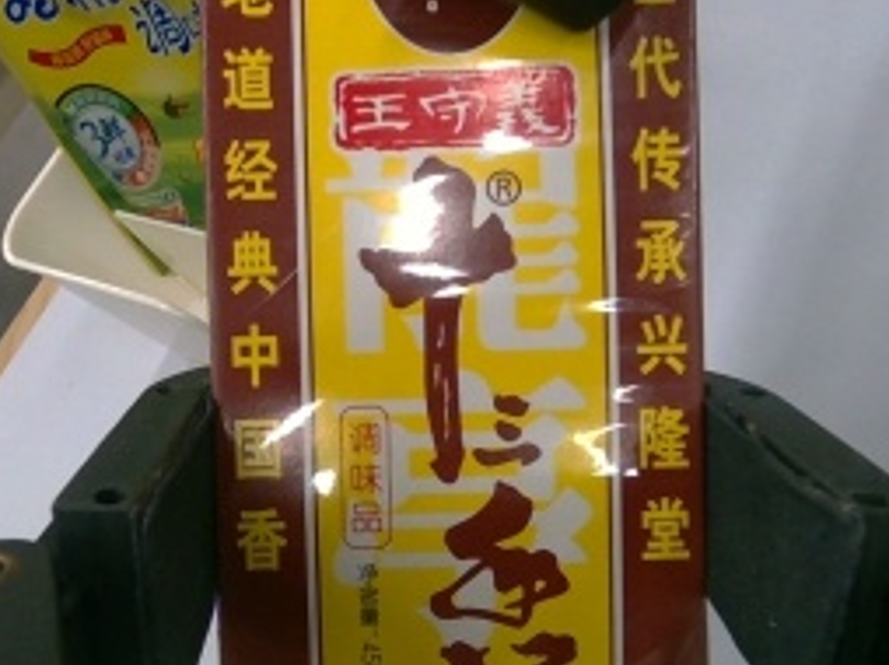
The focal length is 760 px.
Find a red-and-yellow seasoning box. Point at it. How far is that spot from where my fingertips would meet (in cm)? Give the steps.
Where the fingertips would meet: at (436, 428), depth ~ 11.4 cm
Red-and-yellow seasoning box: at (456, 173), depth ~ 8.0 cm
Ahead = object depth - fingertip depth = 8.0 - 11.4 = -3.4 cm
Right of the fingertips ~ -0.1 cm
Down from the fingertips ~ -2.9 cm
Distance = sqrt(ahead**2 + right**2 + down**2) = sqrt((-3.4)**2 + (-0.1)**2 + (-2.9)**2) = 4.5 cm
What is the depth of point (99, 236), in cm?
31.7
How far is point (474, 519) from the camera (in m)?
0.081
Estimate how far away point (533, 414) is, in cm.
8.0
